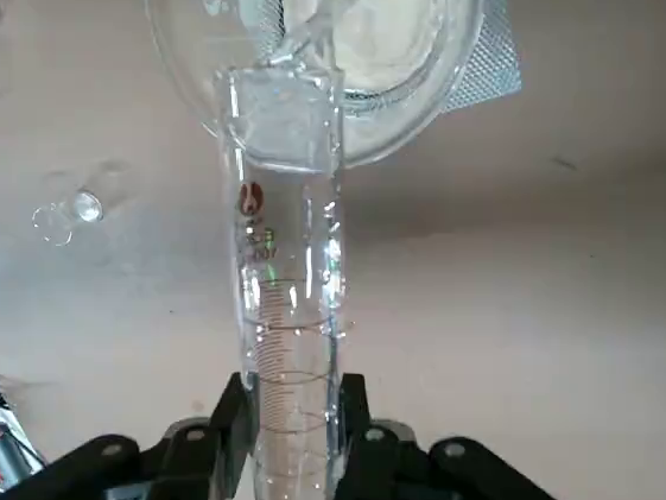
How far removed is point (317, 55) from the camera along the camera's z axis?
0.745 ft

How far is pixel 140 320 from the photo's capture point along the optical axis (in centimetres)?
50.1

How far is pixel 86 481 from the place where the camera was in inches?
3.61

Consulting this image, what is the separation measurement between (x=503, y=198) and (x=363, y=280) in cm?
14.3

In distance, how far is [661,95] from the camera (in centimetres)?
33.2

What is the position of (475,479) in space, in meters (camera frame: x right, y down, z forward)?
(0.029, 0.046, 0.093)

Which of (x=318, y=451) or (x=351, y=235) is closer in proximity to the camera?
(x=318, y=451)

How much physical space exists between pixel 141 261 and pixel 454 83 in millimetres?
362

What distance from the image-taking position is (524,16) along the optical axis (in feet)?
1.066

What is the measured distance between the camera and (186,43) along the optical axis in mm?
370

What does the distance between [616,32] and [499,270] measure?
7.76 inches

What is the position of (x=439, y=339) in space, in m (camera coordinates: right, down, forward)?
(0.103, 0.086, 0.448)

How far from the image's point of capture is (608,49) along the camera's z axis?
325mm

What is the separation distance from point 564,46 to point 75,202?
0.450 meters

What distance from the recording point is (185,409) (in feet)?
1.797

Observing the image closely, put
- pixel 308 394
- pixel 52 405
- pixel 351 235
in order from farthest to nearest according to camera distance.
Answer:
pixel 52 405 → pixel 351 235 → pixel 308 394

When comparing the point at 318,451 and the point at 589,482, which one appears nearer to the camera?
the point at 318,451

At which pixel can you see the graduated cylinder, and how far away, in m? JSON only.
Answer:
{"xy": [287, 241], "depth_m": 0.124}
